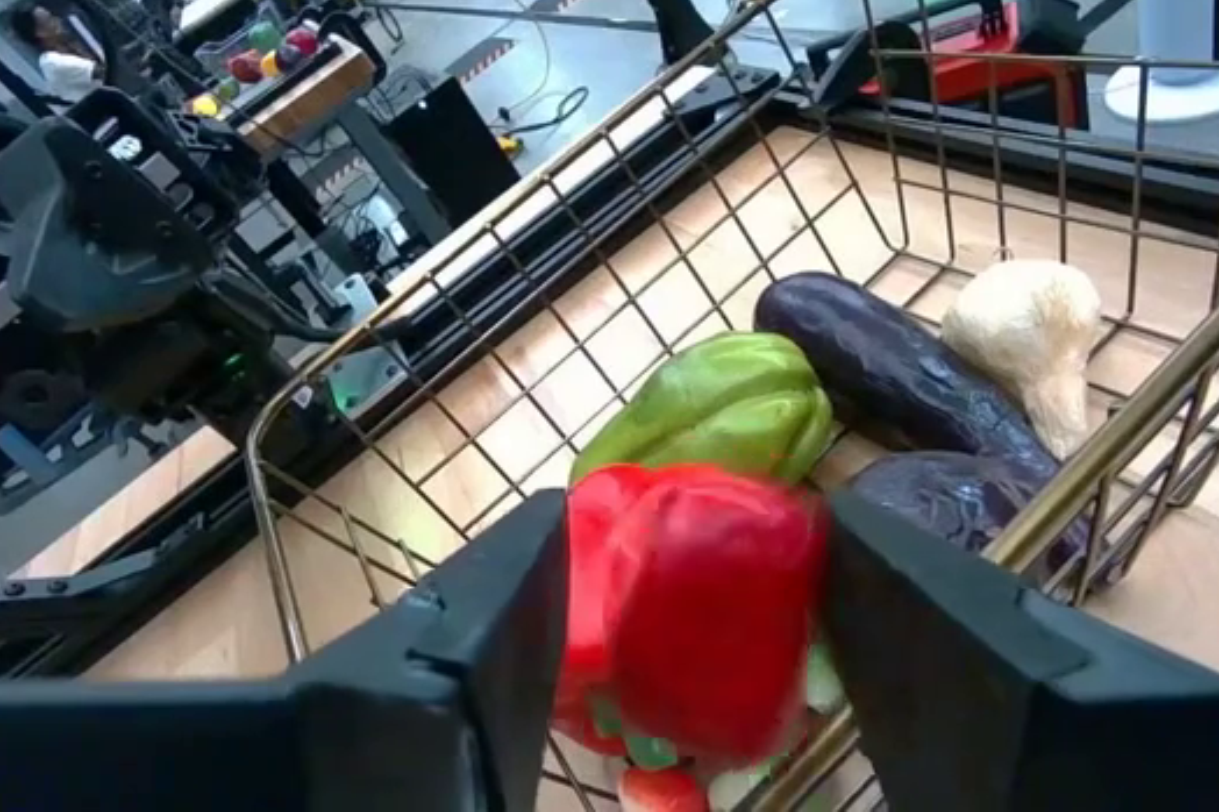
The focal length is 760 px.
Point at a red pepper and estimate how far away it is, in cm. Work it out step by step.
Pixel: (696, 540)
Opposite edges: (674, 742), (703, 467)
Span in pixels = sqrt((703 - 674)^2 + (742 - 467)^2) = 277 px
True span: about 3.5 cm
Distance from the camera = focal length * true span / span in pixels = 760 * 3.5 / 277 = 9.6 cm
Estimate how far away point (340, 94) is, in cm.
154.0
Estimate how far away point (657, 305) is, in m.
0.42
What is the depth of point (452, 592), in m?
0.07
